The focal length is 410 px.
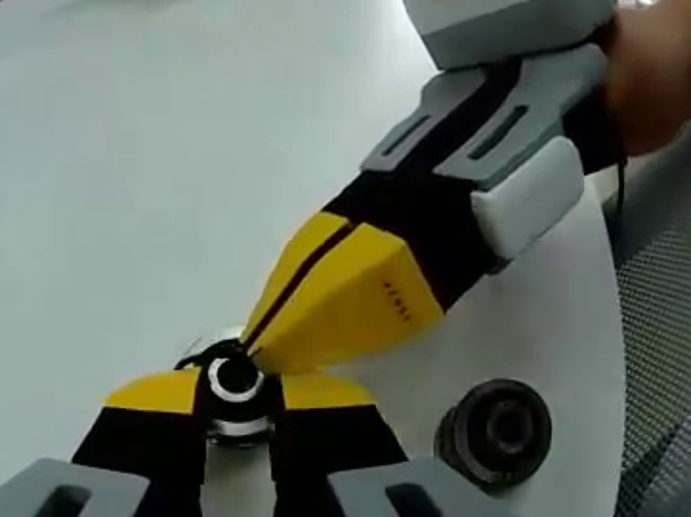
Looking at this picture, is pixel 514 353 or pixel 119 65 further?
pixel 119 65

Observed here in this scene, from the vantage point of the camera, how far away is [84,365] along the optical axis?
13.4 centimetres

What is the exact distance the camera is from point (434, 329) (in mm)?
172

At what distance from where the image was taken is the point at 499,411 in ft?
0.43

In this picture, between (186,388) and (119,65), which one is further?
(119,65)

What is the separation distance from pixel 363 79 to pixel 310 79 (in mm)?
46

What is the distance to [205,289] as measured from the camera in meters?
0.17

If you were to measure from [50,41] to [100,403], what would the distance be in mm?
491

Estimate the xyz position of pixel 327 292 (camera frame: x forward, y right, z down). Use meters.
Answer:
(0.105, -0.005, 0.009)

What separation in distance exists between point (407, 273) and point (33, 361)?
0.15 metres

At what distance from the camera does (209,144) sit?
0.24 m

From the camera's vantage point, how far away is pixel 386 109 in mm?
288

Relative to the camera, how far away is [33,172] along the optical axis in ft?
0.65

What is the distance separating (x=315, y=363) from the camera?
11.4cm

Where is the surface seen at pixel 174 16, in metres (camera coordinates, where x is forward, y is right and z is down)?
(0.416, -0.211, -0.310)

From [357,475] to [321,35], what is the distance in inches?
16.74

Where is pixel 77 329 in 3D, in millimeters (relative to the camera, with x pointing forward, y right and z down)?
(142, -110, 35)

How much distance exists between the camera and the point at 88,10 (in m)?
0.45

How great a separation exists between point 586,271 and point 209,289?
20.3 centimetres

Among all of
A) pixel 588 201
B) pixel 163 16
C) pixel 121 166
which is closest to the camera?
pixel 121 166

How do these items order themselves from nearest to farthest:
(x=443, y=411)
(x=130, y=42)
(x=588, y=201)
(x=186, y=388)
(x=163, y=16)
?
(x=186, y=388) < (x=443, y=411) < (x=588, y=201) < (x=130, y=42) < (x=163, y=16)

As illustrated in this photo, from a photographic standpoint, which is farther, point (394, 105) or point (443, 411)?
point (394, 105)
